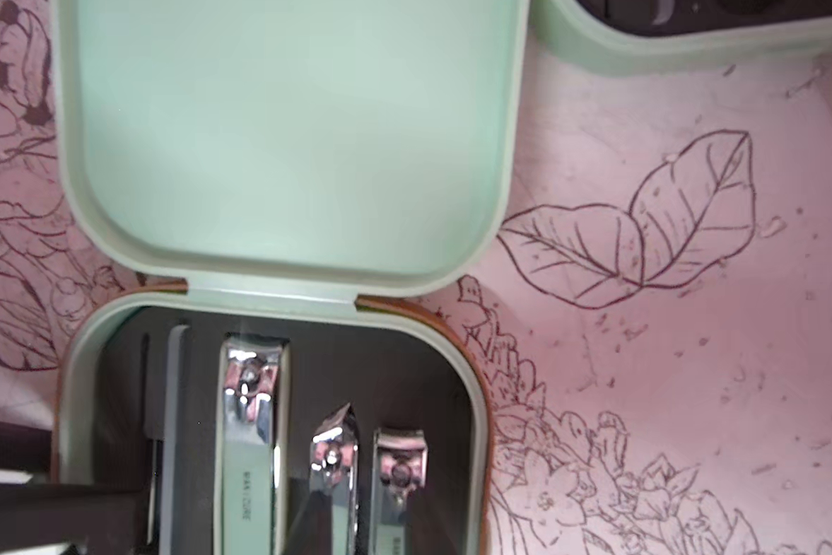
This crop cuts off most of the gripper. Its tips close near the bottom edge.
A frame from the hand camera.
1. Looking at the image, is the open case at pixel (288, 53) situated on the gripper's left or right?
For the open case at pixel (288, 53), it's left.
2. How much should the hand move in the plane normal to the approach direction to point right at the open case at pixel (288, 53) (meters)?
It's 0.019 meters to the left and 0.076 meters up in the gripper's frame.
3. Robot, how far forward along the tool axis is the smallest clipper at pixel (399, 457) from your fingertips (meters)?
That'd be 0.021 meters.
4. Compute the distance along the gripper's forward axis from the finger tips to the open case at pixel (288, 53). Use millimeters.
I'd say 55 millimeters.
